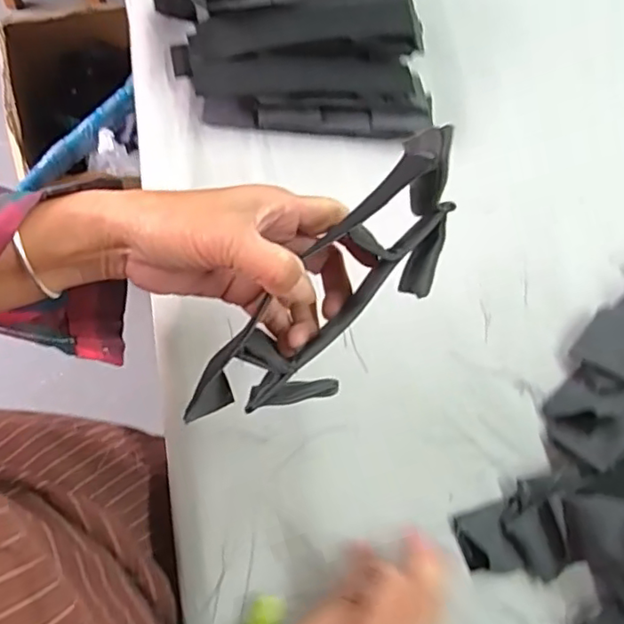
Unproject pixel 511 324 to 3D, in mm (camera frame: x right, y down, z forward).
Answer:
(158, 9, 461)

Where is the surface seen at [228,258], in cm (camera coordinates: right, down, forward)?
(-3.9, -2.5, 27.6)

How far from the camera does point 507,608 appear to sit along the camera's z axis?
0.383 m

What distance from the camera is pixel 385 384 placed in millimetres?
436

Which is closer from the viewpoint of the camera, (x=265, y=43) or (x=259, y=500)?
(x=259, y=500)

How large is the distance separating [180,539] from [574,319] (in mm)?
335

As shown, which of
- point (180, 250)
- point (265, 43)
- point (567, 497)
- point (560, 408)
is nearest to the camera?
point (180, 250)

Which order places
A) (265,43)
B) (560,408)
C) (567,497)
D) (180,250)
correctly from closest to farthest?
(180,250)
(567,497)
(560,408)
(265,43)

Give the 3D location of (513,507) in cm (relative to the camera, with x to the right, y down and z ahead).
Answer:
(13.7, 13.3, 39.7)

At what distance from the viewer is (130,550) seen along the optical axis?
1.257ft

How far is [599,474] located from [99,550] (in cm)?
33.1

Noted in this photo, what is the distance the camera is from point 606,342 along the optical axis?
17.17 inches

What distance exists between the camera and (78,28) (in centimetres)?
117.4

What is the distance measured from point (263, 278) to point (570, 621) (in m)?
0.309

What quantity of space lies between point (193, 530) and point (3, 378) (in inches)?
11.25

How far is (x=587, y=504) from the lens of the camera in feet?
1.206

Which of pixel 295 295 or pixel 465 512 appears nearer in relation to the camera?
pixel 295 295

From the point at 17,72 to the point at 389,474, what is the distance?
121.4cm

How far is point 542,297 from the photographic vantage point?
0.471 metres

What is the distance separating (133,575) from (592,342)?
1.191ft

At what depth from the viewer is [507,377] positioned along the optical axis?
446 mm

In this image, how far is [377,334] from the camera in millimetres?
447

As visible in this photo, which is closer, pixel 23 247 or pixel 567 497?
pixel 23 247
